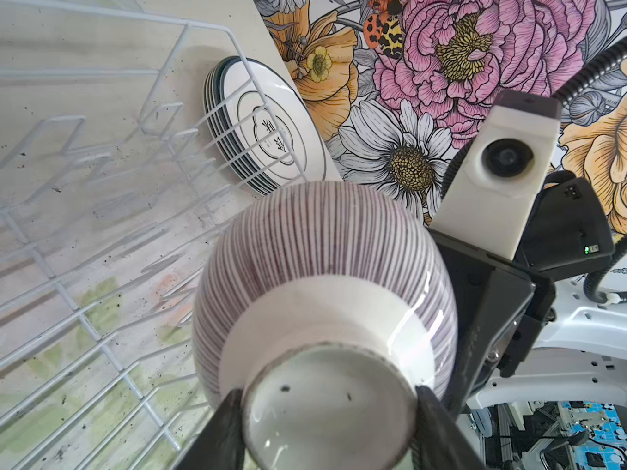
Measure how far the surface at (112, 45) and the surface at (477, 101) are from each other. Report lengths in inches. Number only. 22.6
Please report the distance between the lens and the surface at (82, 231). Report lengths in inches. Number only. 10.4
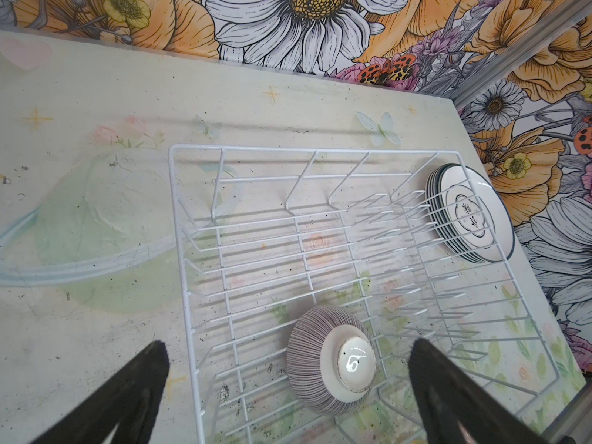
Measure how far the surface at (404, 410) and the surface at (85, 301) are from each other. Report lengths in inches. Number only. 16.7
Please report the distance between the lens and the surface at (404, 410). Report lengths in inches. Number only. 14.4
